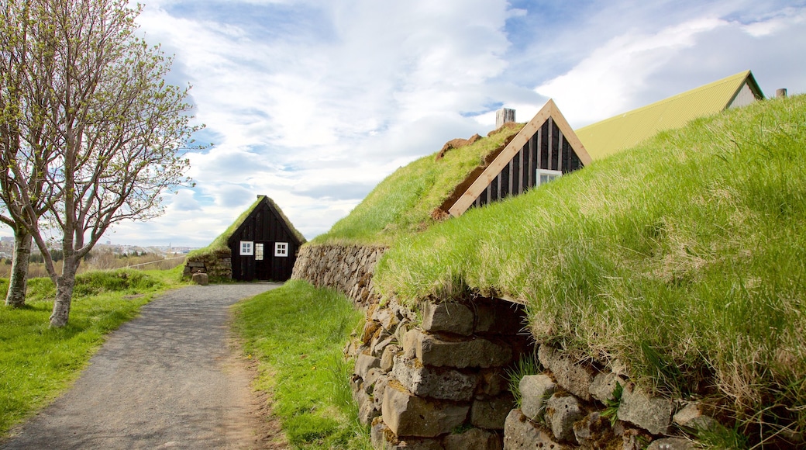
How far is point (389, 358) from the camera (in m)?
6.109
